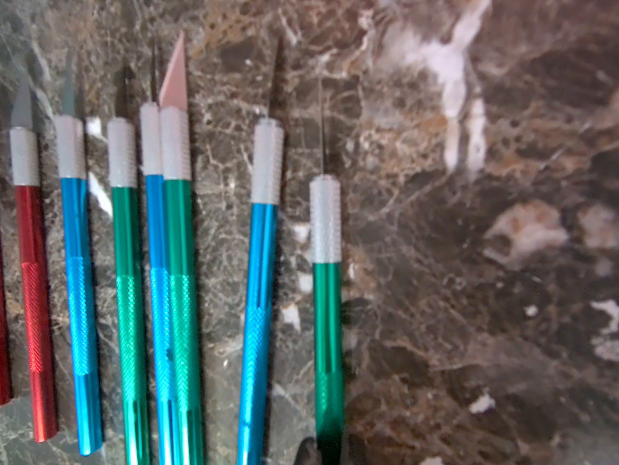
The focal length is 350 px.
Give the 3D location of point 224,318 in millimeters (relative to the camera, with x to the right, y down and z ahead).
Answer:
(-27, 26, 112)

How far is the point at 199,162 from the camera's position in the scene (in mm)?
115

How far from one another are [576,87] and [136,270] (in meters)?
0.132

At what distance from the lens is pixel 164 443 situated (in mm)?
113

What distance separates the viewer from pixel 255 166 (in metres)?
0.099

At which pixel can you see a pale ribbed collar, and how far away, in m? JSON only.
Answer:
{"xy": [267, 161], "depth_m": 0.098}

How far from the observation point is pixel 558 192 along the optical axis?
0.076 m

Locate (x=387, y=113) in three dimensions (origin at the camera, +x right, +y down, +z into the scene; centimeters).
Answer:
(2.0, -2.8, 9.1)

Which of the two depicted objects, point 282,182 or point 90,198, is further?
point 90,198

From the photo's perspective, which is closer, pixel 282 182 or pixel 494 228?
pixel 494 228

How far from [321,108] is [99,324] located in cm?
11.1

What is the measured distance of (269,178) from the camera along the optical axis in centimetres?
9.9

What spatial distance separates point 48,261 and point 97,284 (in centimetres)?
2.9

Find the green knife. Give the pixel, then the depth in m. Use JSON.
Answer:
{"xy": [326, 311], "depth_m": 0.092}

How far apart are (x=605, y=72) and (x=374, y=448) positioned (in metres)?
0.099

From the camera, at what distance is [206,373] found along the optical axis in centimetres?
11.5

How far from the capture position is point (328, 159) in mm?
98

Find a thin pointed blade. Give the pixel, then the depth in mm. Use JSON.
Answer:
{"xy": [177, 74], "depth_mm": 115}

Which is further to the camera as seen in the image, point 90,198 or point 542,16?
point 90,198

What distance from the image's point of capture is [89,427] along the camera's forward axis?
0.129m
